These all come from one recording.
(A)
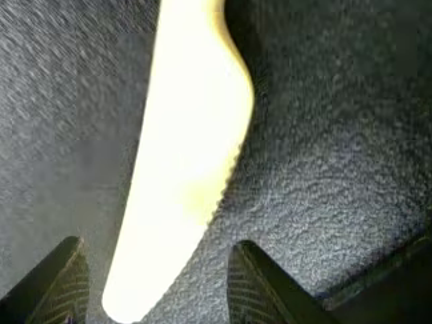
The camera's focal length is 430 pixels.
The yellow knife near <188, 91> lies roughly 38 mm from the fingertips.
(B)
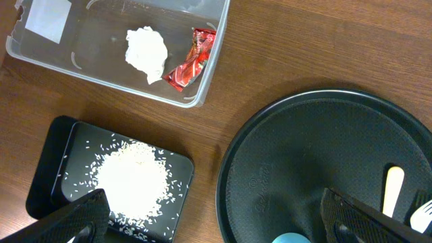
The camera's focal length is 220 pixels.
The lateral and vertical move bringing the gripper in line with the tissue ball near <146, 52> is 125 mm left and 13 mm up.
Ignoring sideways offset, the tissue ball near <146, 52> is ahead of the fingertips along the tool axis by 331 mm.
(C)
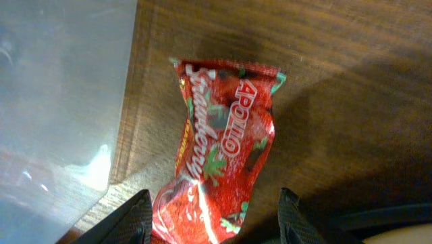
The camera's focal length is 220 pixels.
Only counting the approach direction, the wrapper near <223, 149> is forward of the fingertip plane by 6 mm.
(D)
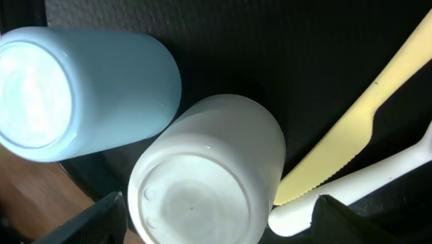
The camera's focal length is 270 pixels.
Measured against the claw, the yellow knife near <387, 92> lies right.
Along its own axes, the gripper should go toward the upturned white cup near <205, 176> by 6 mm left and 4 mm up.
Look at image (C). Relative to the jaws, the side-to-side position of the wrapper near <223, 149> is 4 mm right.
